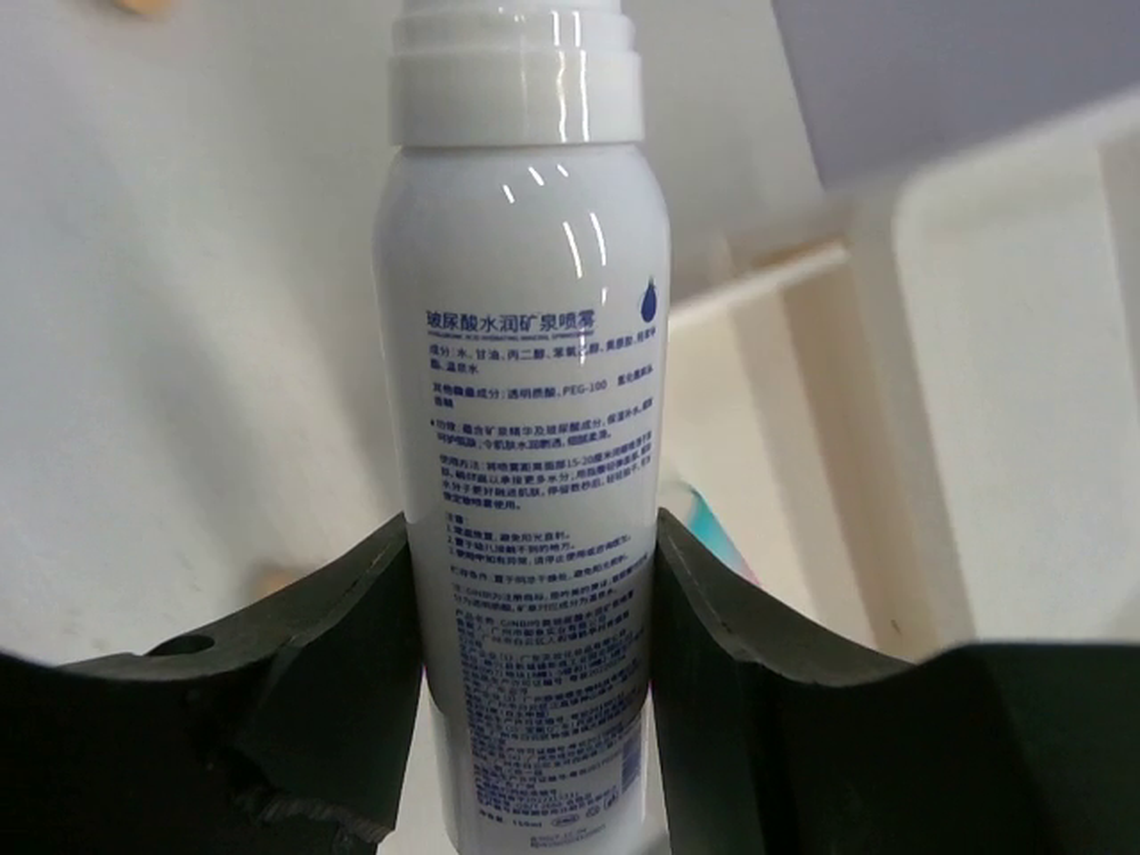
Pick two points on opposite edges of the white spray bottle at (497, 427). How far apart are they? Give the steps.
True size ≈ 3.9 cm
Edges: (394, 427), (661, 427)
Size in the image = 661 - 394 = 267 px
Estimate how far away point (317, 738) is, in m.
0.075
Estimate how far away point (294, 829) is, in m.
0.073
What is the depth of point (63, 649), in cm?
33.7
